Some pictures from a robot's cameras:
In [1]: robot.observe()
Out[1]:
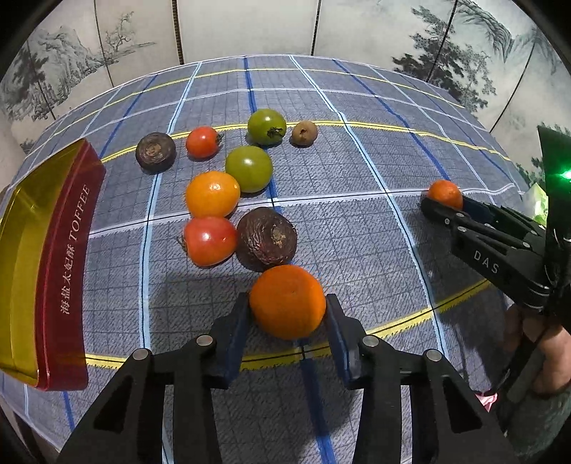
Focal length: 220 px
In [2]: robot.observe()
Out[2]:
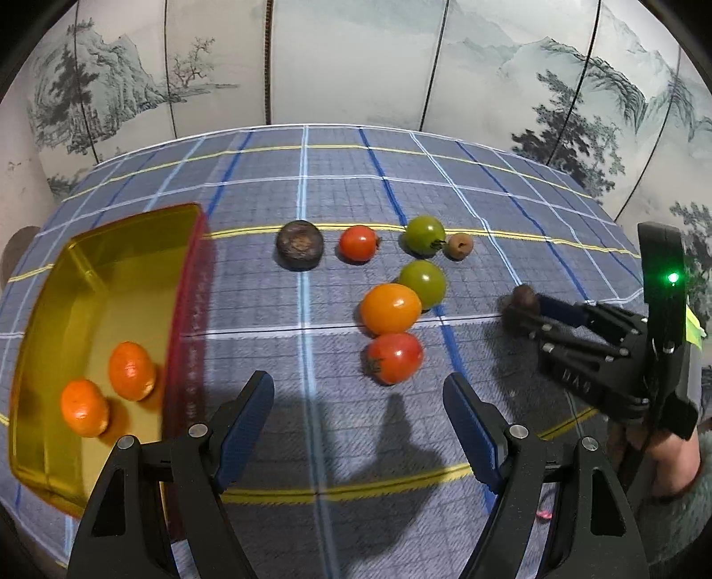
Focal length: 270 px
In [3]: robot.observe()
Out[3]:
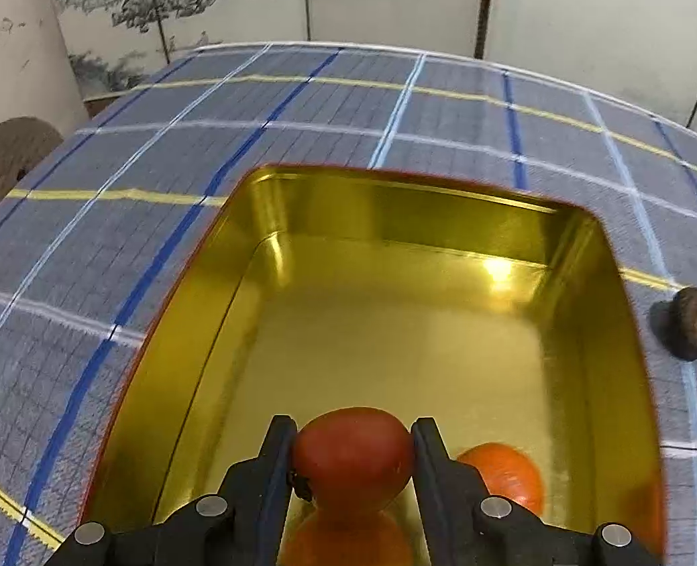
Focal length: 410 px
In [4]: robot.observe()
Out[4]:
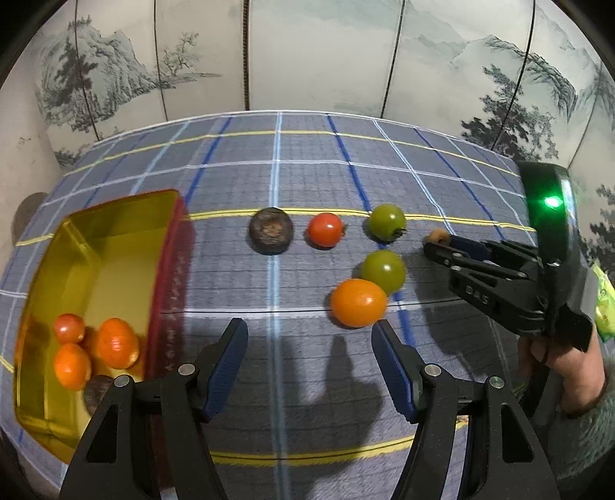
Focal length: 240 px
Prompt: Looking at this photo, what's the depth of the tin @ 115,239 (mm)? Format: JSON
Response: {"estimate_mm": 202}

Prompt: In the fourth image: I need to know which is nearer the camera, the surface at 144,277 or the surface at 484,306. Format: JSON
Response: {"estimate": "surface at 484,306"}

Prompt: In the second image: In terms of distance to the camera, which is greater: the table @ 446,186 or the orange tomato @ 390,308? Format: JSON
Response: {"estimate": "table"}

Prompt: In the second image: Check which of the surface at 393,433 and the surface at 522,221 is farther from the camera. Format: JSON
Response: {"estimate": "surface at 522,221"}

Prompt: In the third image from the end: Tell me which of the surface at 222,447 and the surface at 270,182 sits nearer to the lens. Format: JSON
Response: {"estimate": "surface at 222,447"}

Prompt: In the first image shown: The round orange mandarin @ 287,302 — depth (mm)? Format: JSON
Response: {"estimate_mm": 99}

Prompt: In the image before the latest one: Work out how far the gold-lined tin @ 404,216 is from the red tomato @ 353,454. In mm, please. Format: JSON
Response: {"estimate_mm": 137}

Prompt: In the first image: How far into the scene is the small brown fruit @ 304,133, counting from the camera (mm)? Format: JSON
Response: {"estimate_mm": 187}

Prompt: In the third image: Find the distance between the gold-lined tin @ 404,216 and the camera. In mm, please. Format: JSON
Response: {"estimate_mm": 206}

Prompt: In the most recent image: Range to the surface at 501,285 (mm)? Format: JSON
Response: {"estimate_mm": 112}

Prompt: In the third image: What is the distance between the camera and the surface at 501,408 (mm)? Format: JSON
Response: {"estimate_mm": 163}

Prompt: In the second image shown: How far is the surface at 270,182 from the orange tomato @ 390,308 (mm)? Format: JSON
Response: {"estimate_mm": 235}

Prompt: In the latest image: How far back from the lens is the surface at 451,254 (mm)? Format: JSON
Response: {"estimate_mm": 178}

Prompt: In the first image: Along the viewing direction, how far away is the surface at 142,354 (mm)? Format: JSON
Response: {"estimate_mm": 61}

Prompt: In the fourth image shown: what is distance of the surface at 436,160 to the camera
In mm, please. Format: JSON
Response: {"estimate_mm": 364}

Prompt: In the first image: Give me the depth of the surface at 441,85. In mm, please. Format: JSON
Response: {"estimate_mm": 578}

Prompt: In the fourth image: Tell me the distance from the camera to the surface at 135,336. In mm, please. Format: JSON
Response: {"estimate_mm": 133}

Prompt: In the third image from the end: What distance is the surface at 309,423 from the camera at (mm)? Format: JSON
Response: {"estimate_mm": 149}

